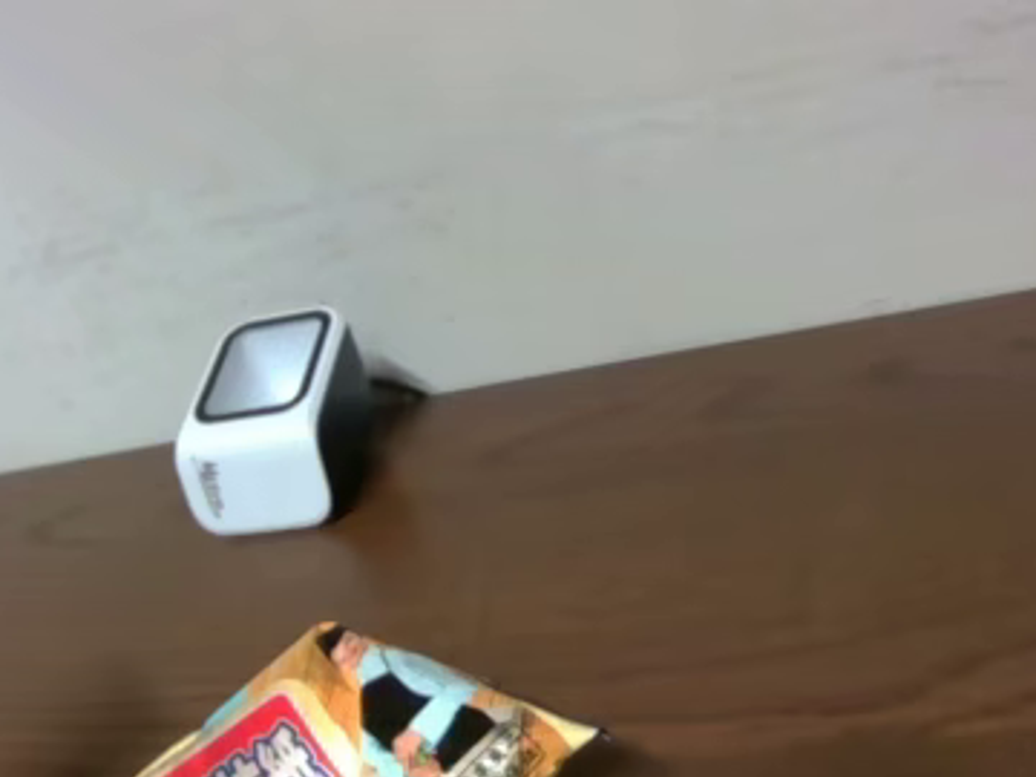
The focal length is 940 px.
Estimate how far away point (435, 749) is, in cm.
26.7
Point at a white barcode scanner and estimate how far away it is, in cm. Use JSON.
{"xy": [280, 412], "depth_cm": 50.3}
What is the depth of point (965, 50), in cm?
49.0
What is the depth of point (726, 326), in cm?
58.5
